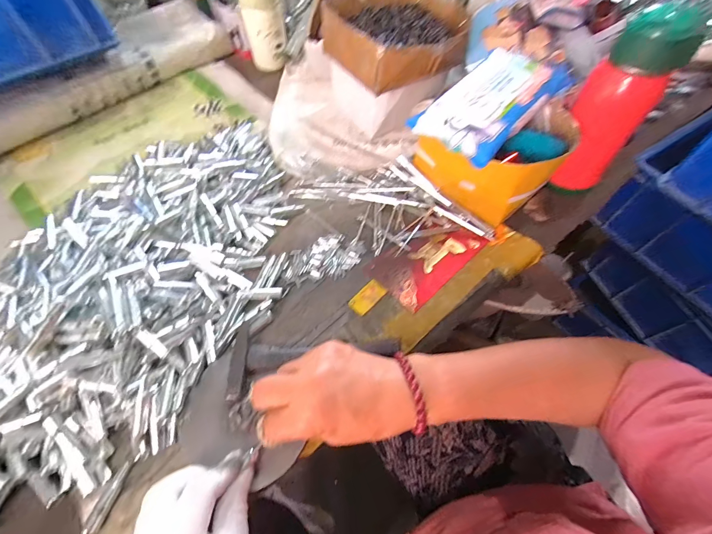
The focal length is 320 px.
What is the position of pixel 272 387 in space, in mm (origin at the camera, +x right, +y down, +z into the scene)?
(-69, 98, 264)

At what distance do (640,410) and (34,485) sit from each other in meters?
0.51

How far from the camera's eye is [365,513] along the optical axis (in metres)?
0.75

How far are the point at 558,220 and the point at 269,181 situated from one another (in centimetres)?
41.2

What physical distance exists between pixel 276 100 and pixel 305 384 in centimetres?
52.0

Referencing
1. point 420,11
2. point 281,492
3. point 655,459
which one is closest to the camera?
point 655,459

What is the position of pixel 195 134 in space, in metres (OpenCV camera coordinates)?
(-0.267, -0.221, 0.538)

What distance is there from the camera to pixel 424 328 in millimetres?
360

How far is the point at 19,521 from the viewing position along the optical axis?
27.9cm

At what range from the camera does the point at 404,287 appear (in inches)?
15.39

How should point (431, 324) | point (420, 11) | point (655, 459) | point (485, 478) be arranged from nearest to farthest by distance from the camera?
1. point (655, 459)
2. point (431, 324)
3. point (485, 478)
4. point (420, 11)

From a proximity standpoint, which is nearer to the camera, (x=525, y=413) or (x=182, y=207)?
(x=525, y=413)

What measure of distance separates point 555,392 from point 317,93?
1.957 feet

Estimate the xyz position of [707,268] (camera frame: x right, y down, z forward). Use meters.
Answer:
(0.522, 0.003, 0.479)

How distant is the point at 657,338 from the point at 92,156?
1025mm

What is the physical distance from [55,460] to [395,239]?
1.339ft

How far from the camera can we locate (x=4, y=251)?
0.42 m

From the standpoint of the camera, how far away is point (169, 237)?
38.9cm

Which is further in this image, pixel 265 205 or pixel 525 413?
pixel 265 205

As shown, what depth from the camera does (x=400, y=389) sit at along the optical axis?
262 millimetres

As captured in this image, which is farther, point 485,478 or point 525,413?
point 485,478

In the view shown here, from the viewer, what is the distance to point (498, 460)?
1.354ft

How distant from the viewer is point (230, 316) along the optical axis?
0.36 metres
